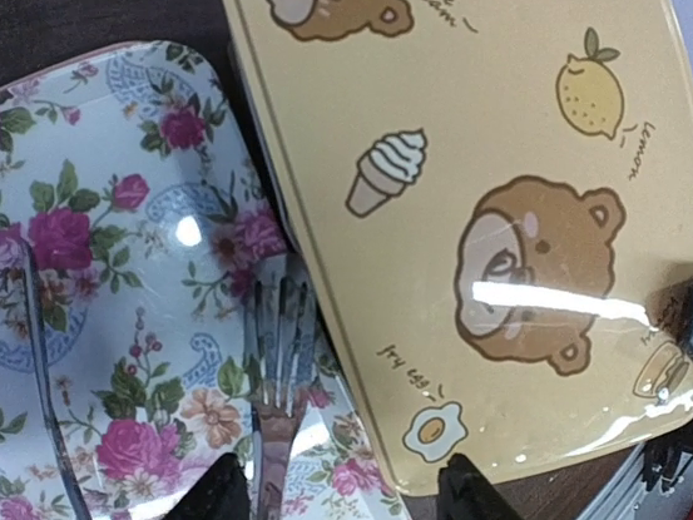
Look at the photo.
Looking at this photo, would you say point 172,474 is nearer to the camera than the floral tray at 3,258?

No

what depth is point 627,411 at

106 mm

Looking at this photo, is point 649,267 or point 384,499 farther from where the picture was taken?

Point 384,499

